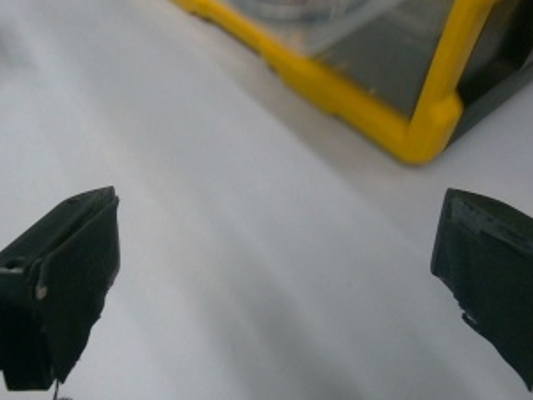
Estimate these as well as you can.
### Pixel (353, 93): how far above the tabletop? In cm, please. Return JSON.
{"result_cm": 2.5}

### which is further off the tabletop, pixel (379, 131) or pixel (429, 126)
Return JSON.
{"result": "pixel (429, 126)"}

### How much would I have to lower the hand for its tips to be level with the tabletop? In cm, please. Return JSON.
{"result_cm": 10.3}

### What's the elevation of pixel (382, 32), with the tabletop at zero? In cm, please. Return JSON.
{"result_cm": 7.2}

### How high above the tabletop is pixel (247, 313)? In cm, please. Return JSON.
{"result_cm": 0.0}

